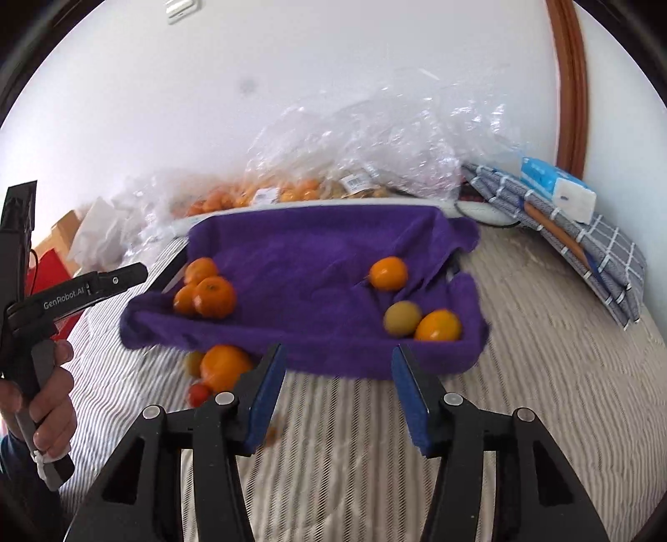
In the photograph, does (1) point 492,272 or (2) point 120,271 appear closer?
(2) point 120,271

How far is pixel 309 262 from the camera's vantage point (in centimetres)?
28.0

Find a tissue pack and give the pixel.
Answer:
(555, 190)

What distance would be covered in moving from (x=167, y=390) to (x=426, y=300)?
0.816 feet

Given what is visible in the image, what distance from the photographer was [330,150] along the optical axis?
1.322ft

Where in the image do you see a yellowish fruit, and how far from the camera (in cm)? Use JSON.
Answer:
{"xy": [194, 363], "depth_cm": 18.1}

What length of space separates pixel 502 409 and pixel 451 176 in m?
0.280

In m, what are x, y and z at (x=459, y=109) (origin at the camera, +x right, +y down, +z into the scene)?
(0.148, -0.214, 0.235)

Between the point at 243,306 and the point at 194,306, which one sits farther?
the point at 243,306

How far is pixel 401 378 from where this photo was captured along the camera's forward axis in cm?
9.5

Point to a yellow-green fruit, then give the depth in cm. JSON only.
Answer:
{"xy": [402, 318], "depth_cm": 18.5}

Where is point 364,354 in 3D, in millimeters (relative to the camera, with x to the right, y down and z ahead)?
(17, 46, 162)

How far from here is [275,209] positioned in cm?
33.8

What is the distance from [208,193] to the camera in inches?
17.58

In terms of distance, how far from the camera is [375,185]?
383mm

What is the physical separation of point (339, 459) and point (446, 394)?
0.103 meters

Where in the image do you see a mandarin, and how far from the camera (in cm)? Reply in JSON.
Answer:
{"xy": [225, 367], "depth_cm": 16.8}

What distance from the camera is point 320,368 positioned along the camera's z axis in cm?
17.9

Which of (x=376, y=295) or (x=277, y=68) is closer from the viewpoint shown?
(x=376, y=295)

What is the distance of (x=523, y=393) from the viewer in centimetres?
14.4

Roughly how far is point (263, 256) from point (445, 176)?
0.849 ft
